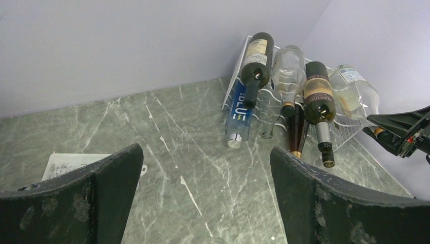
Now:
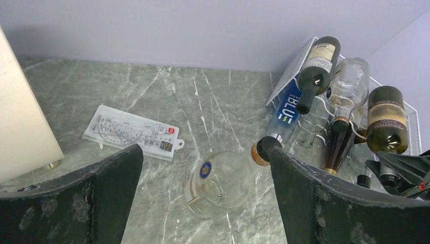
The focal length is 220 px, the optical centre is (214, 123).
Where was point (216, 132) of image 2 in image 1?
[178, 148]
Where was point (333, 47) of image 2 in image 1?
[265, 41]
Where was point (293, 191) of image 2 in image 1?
on the gripper
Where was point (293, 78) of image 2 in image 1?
[236, 78]
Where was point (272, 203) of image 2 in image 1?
[248, 200]
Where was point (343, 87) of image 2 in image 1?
[286, 75]
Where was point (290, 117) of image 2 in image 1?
[244, 114]
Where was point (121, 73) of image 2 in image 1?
[69, 117]
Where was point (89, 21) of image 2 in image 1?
[18, 75]
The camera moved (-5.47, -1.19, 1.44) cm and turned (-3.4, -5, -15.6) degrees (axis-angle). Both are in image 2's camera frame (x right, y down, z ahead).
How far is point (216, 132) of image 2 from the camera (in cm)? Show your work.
Match in image 1: (178, 148)
Lens distortion: small
With the camera's turn undone = (178, 148) rotated by (3.4, 5, 15.6) degrees = (194, 127)
Disparity in x = 194 - 216 = -22 px
Pixels from centre = 194 - 214 = -20 px
Depth = (focal length * move right - pixels from centre * move ahead) / disparity = (220 * (-5.47) - (-20) * 1.44) / (-22) = (-1203.4 - (-28.8)) / (-22) = -1174.6 / (-22) = 53.4 cm
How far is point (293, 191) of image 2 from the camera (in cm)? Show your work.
Match in image 1: it moves with the camera, so can't triangulate
Depth by eye ≈ 10.4 cm
